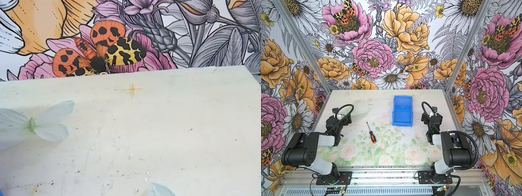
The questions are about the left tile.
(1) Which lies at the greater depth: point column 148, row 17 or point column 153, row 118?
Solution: The farther one is point column 148, row 17.
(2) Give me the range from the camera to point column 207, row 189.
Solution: I'd say 24.1 cm.
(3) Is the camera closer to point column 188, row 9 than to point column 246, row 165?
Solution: No.
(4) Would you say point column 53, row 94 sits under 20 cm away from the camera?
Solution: No.
